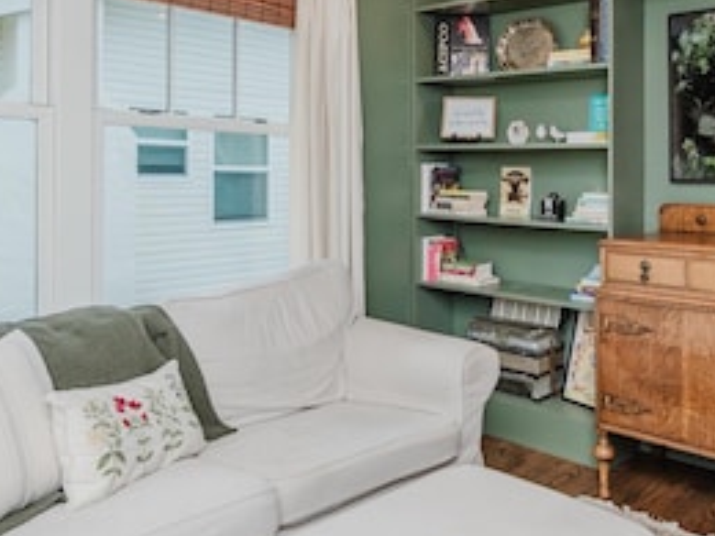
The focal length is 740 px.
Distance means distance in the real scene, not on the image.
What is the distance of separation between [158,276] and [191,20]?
1.03 m

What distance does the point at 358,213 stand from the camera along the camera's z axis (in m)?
3.46

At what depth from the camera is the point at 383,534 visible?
166 centimetres

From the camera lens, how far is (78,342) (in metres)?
2.33

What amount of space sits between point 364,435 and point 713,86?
1.93m

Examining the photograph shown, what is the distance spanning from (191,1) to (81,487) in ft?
6.07

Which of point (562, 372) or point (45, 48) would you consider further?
point (562, 372)

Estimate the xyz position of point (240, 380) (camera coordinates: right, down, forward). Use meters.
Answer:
(-0.35, 0.35, 2.61)

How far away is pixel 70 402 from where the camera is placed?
211 cm

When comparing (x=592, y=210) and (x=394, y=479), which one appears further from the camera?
(x=592, y=210)

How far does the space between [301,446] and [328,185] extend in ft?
4.54

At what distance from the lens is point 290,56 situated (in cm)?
337

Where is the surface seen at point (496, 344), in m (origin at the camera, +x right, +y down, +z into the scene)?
(0.68, 0.36, 3.48)

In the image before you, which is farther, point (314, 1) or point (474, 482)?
point (314, 1)

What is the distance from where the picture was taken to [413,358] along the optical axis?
105 inches

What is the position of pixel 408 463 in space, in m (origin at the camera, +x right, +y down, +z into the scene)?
(0.18, 0.60, 2.40)

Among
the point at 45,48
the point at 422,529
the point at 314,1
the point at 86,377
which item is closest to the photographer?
the point at 422,529

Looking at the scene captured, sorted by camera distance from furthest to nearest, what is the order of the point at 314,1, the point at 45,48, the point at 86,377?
the point at 314,1 → the point at 45,48 → the point at 86,377

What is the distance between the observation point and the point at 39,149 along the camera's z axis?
2.78m

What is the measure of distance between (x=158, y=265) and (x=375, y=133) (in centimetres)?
120

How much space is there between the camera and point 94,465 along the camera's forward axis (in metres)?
2.05

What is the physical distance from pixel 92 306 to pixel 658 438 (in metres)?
2.02

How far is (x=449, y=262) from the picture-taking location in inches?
150
